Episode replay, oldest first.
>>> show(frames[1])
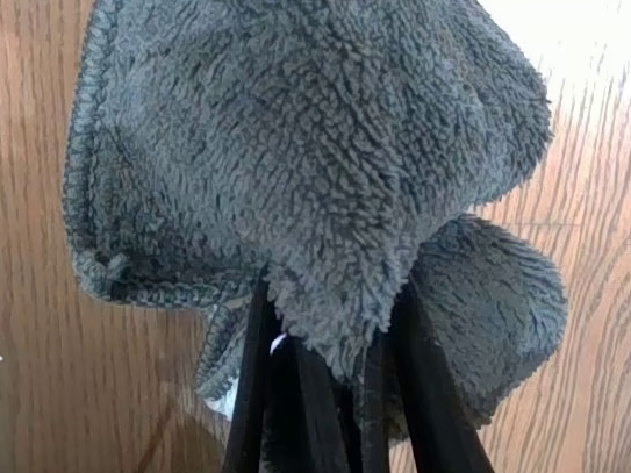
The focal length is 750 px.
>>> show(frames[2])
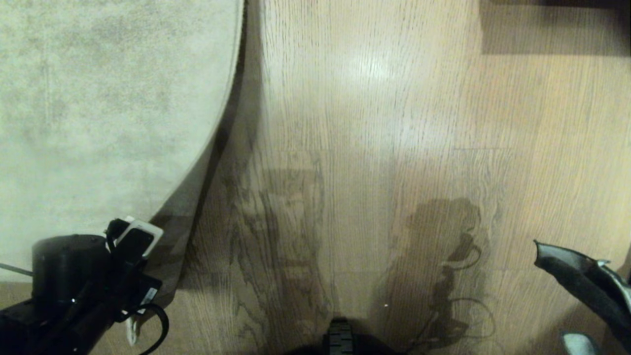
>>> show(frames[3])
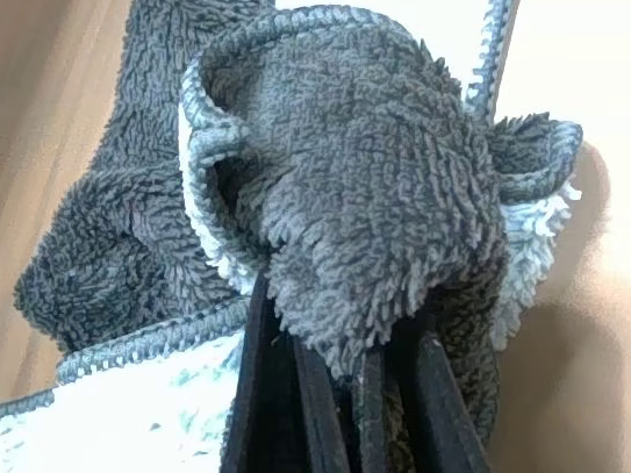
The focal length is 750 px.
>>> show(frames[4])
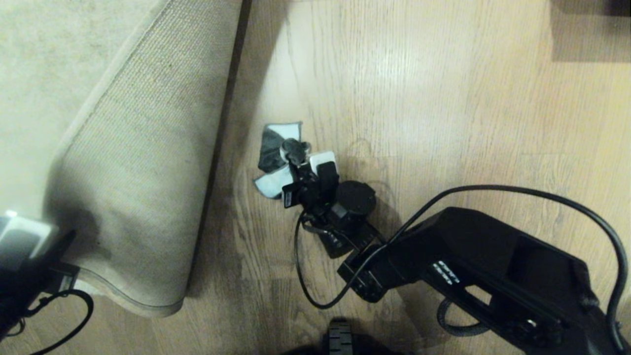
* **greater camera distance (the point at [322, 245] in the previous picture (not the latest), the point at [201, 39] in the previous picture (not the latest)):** the point at [201, 39] in the previous picture (not the latest)
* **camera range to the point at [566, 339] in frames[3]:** 129 millimetres
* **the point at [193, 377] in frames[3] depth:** 120 millimetres
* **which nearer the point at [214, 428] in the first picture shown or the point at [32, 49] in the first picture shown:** the point at [32, 49] in the first picture shown
